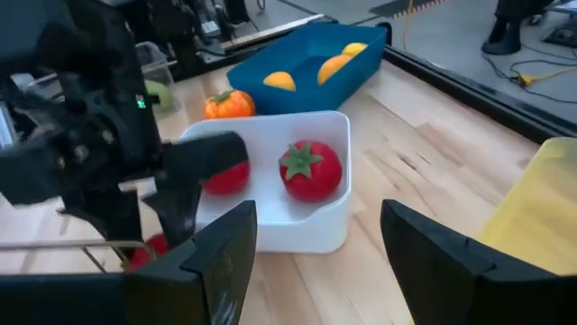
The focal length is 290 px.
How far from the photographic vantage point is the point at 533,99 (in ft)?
5.853

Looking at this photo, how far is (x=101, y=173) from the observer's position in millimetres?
204

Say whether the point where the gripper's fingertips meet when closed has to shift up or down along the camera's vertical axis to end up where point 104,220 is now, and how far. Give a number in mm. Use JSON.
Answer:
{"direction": "down", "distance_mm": 27}

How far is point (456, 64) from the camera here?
87.81 inches

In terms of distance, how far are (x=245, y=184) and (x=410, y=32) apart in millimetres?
3017

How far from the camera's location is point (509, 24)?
7.685 ft

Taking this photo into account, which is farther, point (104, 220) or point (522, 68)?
point (522, 68)

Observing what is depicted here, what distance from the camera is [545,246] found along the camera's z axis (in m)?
0.261

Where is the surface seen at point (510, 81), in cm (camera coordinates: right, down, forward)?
(148.3, -54.7, 195.5)

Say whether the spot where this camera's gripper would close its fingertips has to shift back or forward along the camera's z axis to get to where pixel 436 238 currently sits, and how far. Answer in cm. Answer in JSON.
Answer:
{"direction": "back", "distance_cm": 3.5}

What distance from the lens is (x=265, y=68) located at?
0.574 meters

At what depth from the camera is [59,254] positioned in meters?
0.342

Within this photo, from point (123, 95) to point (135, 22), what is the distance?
2.213 feet

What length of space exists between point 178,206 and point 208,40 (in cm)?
68.9

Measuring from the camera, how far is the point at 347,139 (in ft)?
0.986

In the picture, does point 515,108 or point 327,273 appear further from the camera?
point 515,108

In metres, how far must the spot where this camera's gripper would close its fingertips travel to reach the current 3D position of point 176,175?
0.127

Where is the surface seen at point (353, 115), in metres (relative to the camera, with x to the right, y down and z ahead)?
(0.100, -0.075, 0.459)

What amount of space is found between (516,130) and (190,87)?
59.3 cm

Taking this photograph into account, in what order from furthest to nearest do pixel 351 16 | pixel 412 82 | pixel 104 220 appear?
pixel 351 16, pixel 412 82, pixel 104 220

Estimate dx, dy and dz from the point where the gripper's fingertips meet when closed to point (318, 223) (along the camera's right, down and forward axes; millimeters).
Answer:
(14, 31, 137)

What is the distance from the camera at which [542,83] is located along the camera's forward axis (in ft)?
6.212

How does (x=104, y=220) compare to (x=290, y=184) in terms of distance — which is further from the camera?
(x=290, y=184)

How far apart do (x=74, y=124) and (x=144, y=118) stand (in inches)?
1.80

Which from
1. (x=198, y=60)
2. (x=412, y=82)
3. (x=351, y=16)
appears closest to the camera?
(x=412, y=82)

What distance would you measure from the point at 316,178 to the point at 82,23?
216mm

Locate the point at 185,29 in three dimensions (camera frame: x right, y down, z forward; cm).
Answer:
(-21.9, -28.2, 61.6)
